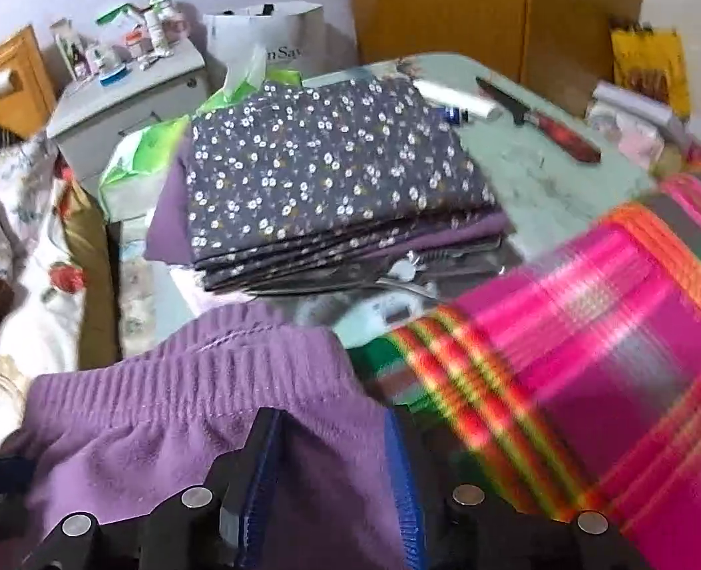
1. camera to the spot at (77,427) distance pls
That's 12.2cm.
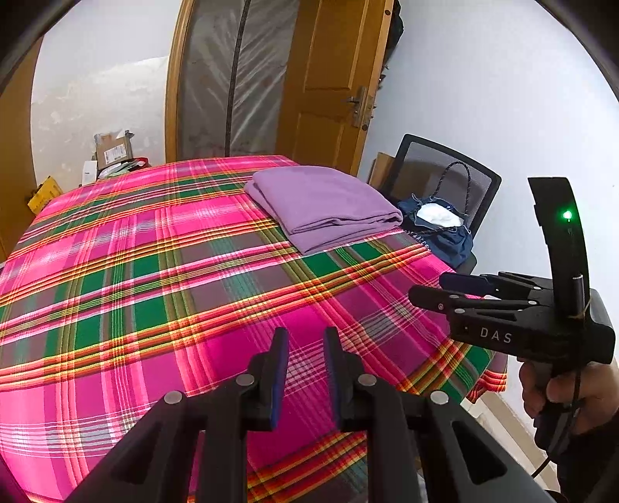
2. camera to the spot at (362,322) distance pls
That's 22.6cm.
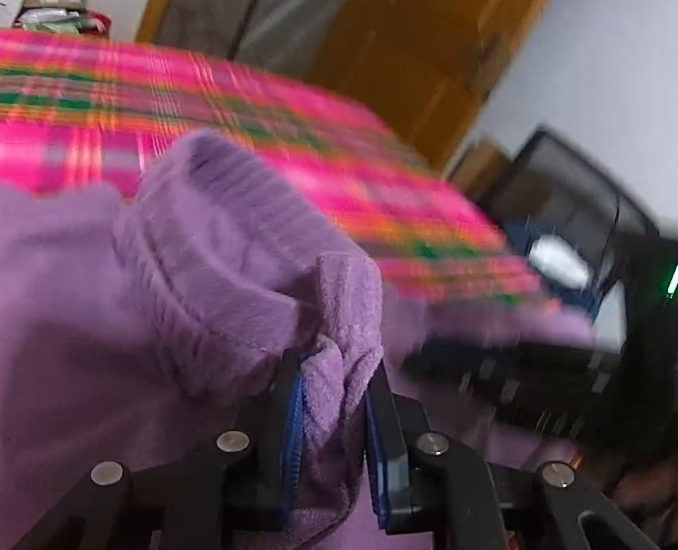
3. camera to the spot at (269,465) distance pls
That's 7.2cm.
